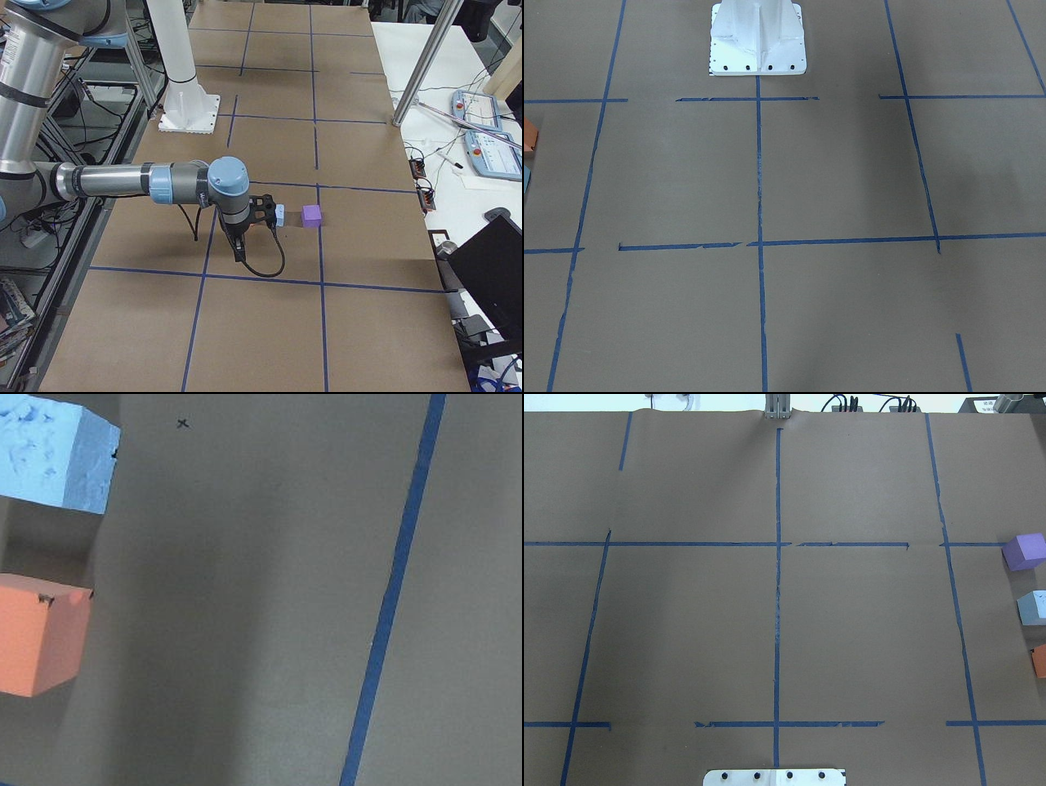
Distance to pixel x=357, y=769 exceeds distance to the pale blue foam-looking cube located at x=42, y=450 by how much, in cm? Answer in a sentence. Behind the pale blue foam-looking cube located at x=42, y=450, at a greater camera distance, sits pixel x=357, y=769, by 5.3 centimetres.
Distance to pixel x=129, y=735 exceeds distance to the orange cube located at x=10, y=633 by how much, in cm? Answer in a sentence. Behind the orange cube located at x=10, y=633, at a greater camera distance, sits pixel x=129, y=735, by 6.2 centimetres.
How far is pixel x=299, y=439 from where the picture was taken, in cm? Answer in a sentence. From the viewpoint of this photo, pixel x=299, y=439 is 36.5 centimetres away.
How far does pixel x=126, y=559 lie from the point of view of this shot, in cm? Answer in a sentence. Along the camera's viewing axis, pixel x=126, y=559 is 38.3 centimetres out.
